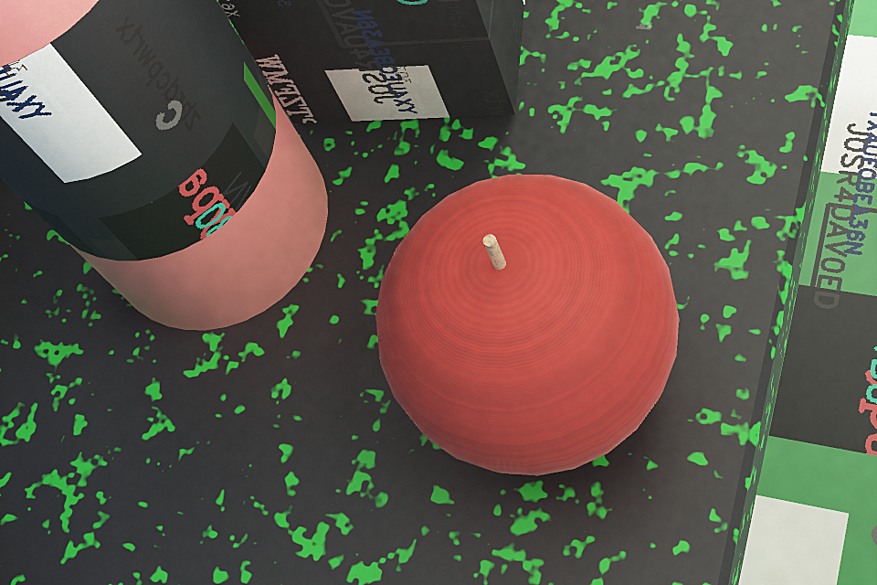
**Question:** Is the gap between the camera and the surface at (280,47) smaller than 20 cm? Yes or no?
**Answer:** No.

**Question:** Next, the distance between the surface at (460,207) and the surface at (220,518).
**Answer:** Approx. 9.9 cm.

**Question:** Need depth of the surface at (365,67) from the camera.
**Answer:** Approx. 34.2 cm.

